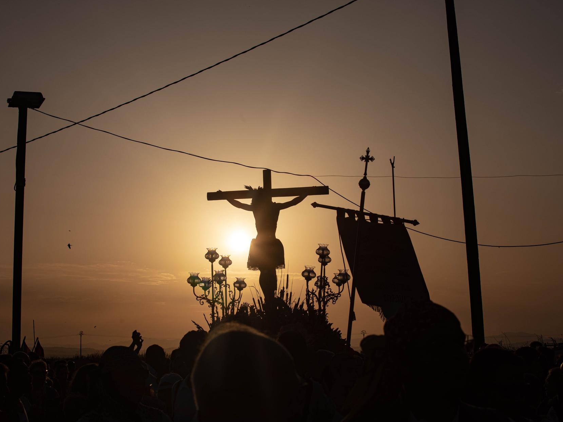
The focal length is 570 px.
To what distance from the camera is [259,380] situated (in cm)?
177

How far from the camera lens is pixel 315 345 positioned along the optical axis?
33.2 feet

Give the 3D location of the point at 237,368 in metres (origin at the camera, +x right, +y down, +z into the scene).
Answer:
(-0.14, 0.49, 1.77)

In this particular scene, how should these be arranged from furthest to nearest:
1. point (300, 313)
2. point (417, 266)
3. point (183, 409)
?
point (417, 266) > point (300, 313) > point (183, 409)

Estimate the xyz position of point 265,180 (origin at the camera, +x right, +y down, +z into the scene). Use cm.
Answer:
(-35, -68, 1244)

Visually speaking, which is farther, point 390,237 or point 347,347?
point 390,237

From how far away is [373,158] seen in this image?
1610cm

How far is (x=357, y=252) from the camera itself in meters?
12.6

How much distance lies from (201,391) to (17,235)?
12691 millimetres

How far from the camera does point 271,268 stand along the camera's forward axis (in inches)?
451

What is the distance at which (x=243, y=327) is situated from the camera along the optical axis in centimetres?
190

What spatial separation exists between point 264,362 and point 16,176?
13.0m

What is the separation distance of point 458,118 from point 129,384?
7.71 m

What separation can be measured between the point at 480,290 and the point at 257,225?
4823mm

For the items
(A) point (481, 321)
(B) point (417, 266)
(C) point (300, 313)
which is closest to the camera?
(A) point (481, 321)

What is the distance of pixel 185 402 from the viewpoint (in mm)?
4890

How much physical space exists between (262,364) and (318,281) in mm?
15032

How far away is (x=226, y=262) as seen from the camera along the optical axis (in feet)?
61.2

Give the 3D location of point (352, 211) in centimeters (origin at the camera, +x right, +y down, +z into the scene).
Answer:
(163, 1, 1307)

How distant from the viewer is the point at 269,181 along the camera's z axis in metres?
12.5

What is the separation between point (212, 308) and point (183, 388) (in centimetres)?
1141

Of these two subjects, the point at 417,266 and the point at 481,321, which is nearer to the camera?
the point at 481,321
